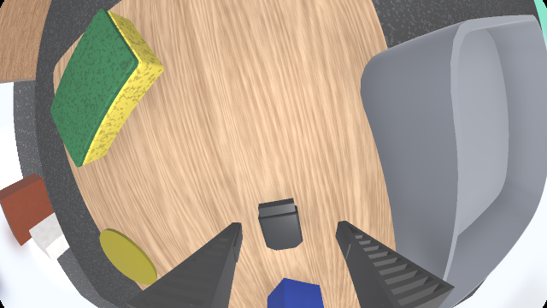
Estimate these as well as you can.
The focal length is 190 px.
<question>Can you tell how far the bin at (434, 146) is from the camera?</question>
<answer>Approximately 5.9cm.</answer>
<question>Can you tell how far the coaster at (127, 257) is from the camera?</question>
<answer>Approximately 15.6cm.</answer>
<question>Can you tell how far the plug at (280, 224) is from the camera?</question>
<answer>Approximately 12.5cm.</answer>
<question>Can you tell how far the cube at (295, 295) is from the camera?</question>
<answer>Approximately 13.9cm.</answer>
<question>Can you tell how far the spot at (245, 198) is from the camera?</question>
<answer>Approximately 13.4cm.</answer>
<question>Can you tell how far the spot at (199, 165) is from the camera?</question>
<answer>Approximately 12.8cm.</answer>
